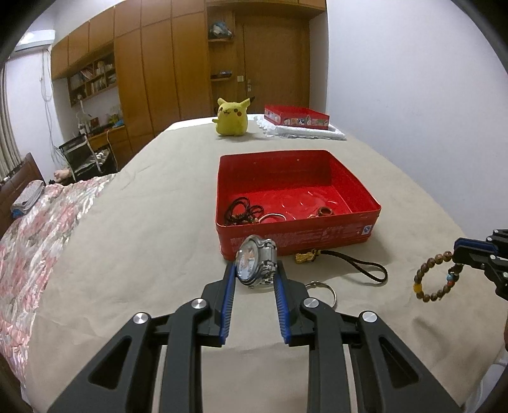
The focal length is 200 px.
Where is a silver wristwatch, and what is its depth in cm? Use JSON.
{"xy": [256, 255], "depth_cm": 10.9}
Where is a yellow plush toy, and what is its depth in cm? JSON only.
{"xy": [231, 122], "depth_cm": 67.3}
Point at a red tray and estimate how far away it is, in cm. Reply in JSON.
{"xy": [290, 182], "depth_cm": 43.3}
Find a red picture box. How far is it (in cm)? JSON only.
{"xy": [293, 116], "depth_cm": 71.7}
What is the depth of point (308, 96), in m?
2.39
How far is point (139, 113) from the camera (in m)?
1.75
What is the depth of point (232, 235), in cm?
24.1
